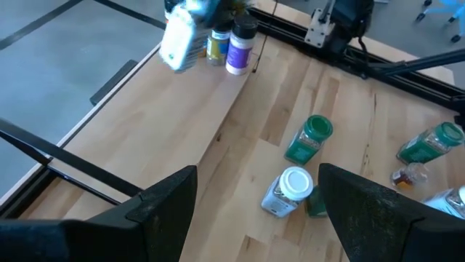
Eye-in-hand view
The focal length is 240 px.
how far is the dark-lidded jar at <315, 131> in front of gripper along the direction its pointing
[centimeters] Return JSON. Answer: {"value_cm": 25.6}
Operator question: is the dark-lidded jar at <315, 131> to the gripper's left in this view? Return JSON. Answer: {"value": false}
